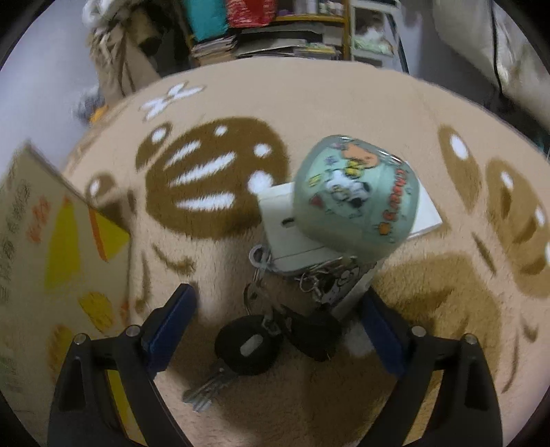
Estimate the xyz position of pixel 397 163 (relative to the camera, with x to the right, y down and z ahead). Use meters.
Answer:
(0.059, -0.031, 0.085)

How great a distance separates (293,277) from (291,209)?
0.035 metres

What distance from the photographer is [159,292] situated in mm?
117

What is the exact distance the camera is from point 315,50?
2.128 feet

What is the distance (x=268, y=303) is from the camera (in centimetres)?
10.6

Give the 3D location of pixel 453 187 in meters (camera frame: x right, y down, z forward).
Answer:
(0.141, -0.032, 0.119)

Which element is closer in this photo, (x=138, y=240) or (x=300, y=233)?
(x=300, y=233)

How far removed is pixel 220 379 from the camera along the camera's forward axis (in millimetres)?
91

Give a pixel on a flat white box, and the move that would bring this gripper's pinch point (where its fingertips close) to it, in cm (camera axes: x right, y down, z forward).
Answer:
(285, 227), offset (0.5, -3.7, -2.3)

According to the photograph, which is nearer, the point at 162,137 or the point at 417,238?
the point at 417,238

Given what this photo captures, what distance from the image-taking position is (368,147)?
0.294ft

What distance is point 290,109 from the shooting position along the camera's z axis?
0.561 feet

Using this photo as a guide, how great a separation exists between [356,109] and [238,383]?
0.231 metres

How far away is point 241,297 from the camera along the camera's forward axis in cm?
11.0

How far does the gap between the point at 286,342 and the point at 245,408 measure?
1.81 inches

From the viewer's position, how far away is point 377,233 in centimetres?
7.4

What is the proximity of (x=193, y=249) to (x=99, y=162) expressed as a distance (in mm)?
202

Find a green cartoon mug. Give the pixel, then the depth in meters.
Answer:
[357, 196], 0.079 meters
